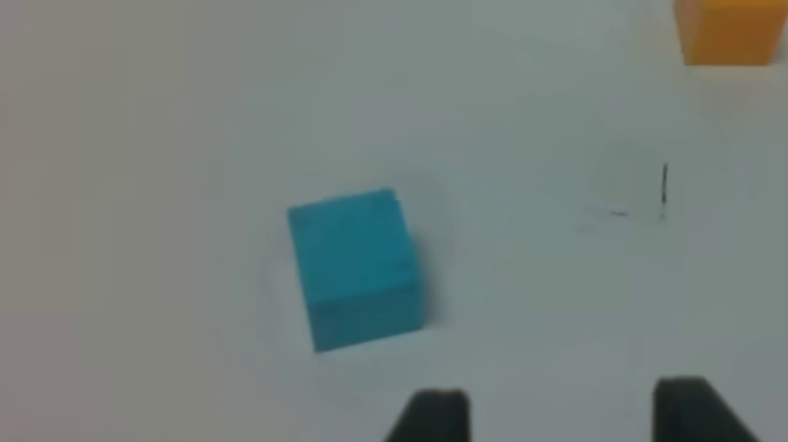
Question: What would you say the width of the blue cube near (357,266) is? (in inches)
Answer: About 1.6 in, judging by the image.

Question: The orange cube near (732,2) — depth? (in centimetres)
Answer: It's about 45.0 cm away.

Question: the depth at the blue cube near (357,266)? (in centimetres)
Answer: 36.1 cm from the camera.

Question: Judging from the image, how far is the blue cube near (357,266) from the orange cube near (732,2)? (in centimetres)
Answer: Around 20.5 cm.

